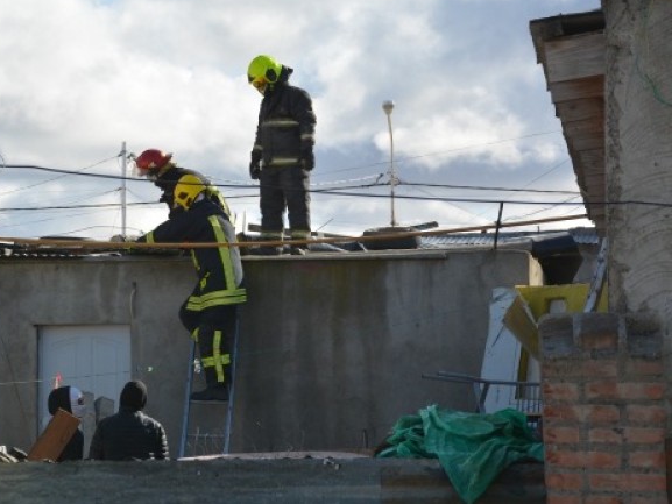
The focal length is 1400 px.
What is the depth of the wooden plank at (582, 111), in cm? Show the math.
Endpoints: (555, 111), (604, 108)
Actual span ≈ 30.0 cm
Span in pixels = √((604 - 555)² + (111 - 108)²) = 49 px
Distance from the camera = focal length × actual span / span in pixels = 1400 × 30.0 / 49 = 857.1 cm
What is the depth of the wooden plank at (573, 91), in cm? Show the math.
Endpoints: (550, 93), (603, 85)
Actual span ≈ 32.1 cm
Span in pixels = √((603 - 550)² + (93 - 85)²) = 54 px
Distance from the camera = focal length × actual span / span in pixels = 1400 × 32.1 / 54 = 832.2 cm
